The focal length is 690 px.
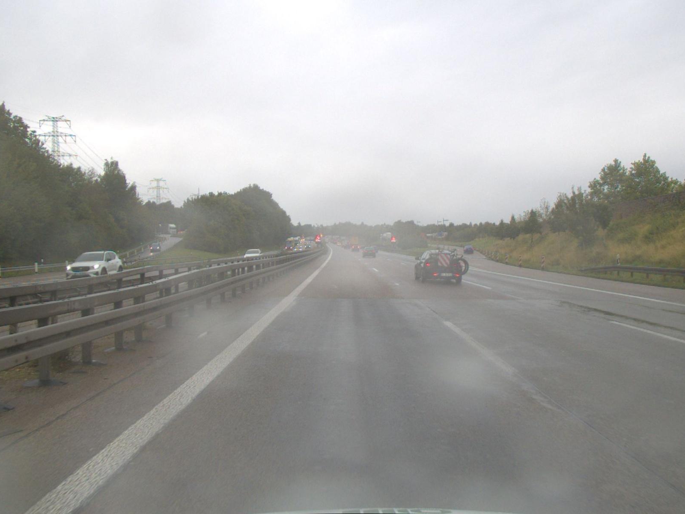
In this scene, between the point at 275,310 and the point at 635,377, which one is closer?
the point at 635,377

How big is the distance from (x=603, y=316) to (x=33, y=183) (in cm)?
7212

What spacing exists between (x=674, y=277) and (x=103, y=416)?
28959 millimetres

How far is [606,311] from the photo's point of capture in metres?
15.3

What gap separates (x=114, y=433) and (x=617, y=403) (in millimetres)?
4657

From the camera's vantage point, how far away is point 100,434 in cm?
556

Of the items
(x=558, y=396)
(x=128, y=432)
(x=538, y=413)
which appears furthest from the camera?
(x=558, y=396)

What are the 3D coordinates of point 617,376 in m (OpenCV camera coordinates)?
(3.20, 1.33, 7.99)

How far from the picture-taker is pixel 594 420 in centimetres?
601

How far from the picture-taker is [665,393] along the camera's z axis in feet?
22.9

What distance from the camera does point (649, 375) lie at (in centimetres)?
806

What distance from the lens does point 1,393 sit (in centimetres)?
719

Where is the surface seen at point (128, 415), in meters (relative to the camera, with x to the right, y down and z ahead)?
(-1.91, 1.35, 6.23)

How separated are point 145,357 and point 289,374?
2.55 m

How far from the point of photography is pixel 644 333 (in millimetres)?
11827

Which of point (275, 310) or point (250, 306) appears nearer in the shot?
point (275, 310)

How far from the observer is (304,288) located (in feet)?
76.1

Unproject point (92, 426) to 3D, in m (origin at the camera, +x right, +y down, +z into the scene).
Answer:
(-2.13, 1.38, 5.95)

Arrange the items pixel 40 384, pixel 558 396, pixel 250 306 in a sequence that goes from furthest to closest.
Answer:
pixel 250 306 → pixel 40 384 → pixel 558 396

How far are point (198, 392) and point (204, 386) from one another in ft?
0.84

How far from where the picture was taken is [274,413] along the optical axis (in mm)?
6291

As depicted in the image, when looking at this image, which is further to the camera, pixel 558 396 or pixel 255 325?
pixel 255 325

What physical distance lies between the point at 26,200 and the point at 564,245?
5579cm
